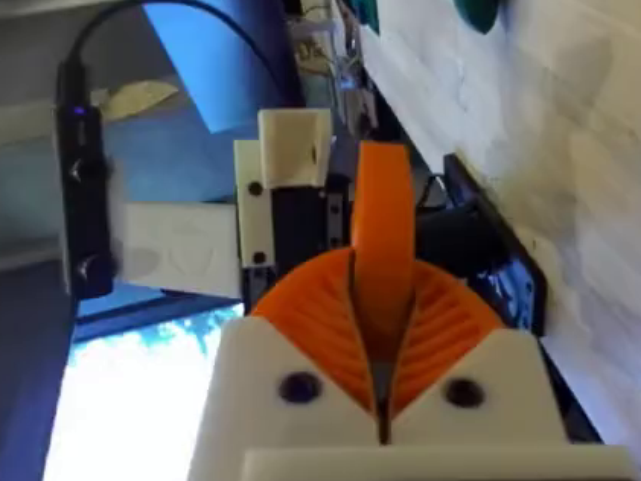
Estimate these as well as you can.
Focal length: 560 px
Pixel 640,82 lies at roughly 9.4 in from the camera.
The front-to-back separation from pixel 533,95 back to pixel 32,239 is 137.0 in.
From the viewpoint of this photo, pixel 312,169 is 12.3 in away.
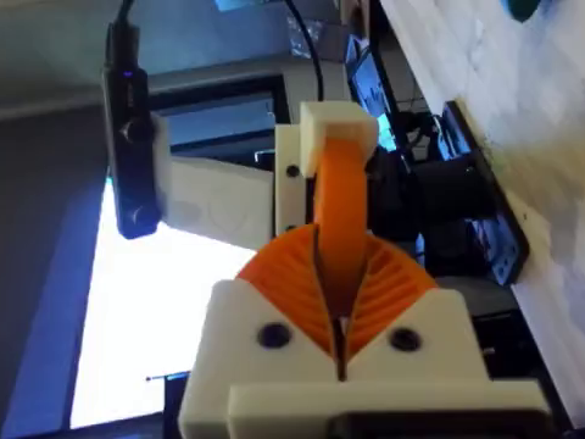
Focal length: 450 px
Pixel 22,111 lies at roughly 148.2 in from the camera.
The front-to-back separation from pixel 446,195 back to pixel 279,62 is 121.5 in.
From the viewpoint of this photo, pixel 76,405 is 92.6 in away.
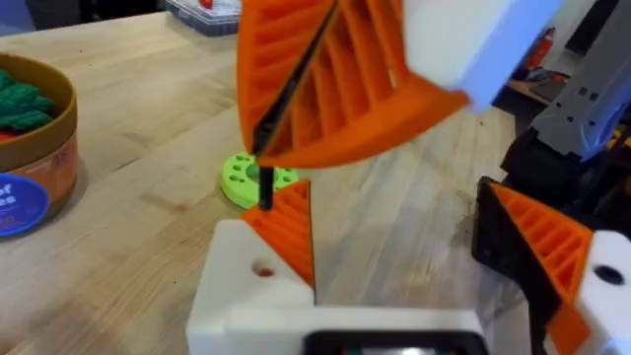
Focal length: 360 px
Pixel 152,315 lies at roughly 10.7 in from the camera.
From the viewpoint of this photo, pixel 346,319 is 3.3 in away.
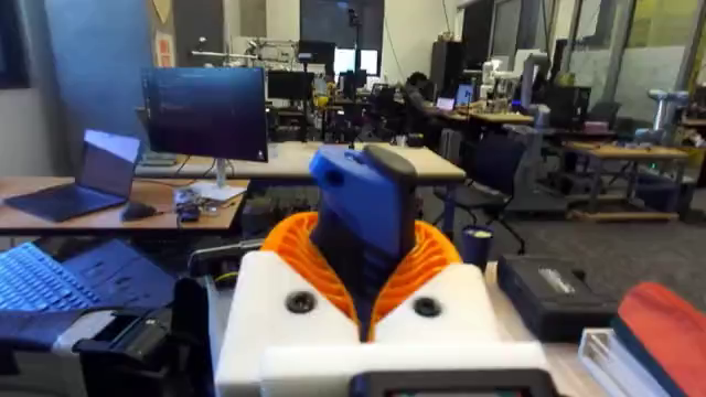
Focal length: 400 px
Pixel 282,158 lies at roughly 79.1 in from the camera.
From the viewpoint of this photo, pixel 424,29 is 246.2 in away.
